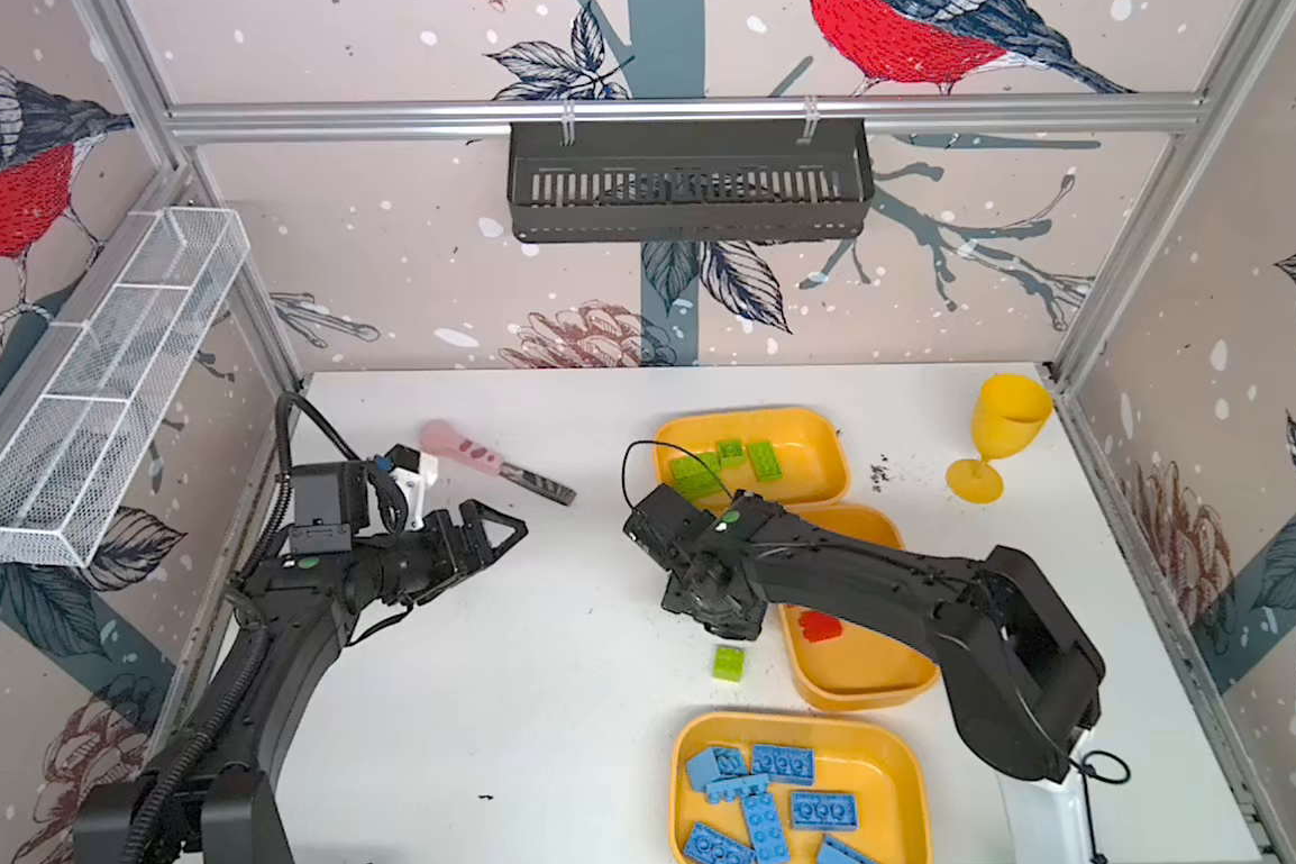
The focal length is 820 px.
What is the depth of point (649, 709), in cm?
91.0
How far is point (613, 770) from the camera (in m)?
0.864
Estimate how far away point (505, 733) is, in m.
0.893
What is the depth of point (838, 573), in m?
0.601
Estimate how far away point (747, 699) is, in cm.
91.6
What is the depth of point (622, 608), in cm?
99.0
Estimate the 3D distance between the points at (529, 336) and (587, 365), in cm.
10.4
